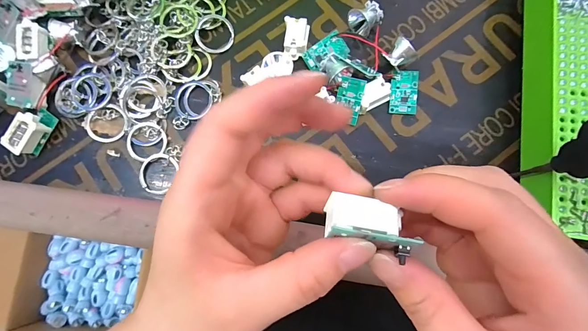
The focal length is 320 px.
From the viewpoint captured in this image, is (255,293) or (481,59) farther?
(481,59)

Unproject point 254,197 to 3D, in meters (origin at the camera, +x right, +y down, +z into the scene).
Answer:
(-0.018, 0.015, 0.146)

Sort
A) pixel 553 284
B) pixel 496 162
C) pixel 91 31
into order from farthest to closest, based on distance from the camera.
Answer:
pixel 91 31, pixel 496 162, pixel 553 284

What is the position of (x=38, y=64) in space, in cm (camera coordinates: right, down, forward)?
(-18.7, -7.4, 23.2)

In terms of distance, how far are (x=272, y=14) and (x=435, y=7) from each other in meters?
0.131

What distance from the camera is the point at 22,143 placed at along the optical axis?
227 mm

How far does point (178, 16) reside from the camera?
0.825 ft

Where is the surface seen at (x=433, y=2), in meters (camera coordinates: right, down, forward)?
(0.112, -0.131, 0.255)

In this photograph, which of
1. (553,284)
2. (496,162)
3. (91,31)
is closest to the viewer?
(553,284)

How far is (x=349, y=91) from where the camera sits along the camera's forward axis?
0.230m

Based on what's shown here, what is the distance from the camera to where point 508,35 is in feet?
0.812

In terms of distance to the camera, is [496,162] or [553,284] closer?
[553,284]

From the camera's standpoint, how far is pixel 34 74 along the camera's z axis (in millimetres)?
231

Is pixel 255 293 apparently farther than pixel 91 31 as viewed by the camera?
No

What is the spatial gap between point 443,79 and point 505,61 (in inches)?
1.96

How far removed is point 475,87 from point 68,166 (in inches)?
12.40

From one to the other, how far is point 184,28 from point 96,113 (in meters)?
0.094

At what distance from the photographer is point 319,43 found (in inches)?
9.52

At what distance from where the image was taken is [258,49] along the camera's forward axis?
25.3 cm

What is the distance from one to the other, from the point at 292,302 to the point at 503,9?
0.910ft

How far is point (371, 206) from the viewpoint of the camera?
0.119 meters

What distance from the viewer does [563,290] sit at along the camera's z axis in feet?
0.325

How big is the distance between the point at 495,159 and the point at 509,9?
123mm
